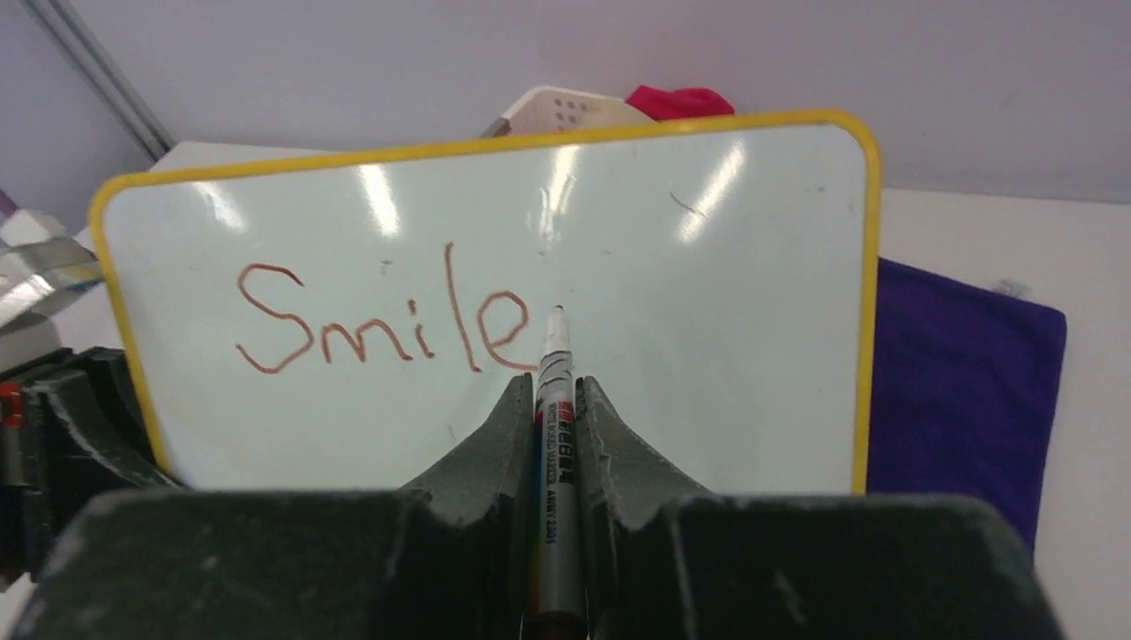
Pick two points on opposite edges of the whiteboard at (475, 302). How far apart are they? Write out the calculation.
Real size ≈ 35.6 cm
Edges: (112, 302), (872, 302)
Size in pixels = 872 − 112 = 760 px
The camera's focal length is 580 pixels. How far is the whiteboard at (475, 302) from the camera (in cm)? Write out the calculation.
Distance = focal length × real size ÷ size in pixels = 580 × 35.6 ÷ 760 = 27.2 cm
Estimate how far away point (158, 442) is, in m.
0.29
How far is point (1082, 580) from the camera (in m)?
0.33
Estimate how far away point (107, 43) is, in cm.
69.0
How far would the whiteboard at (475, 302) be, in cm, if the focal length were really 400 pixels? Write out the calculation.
Distance = focal length × real size ÷ size in pixels = 400 × 35.6 ÷ 760 = 18.7 cm
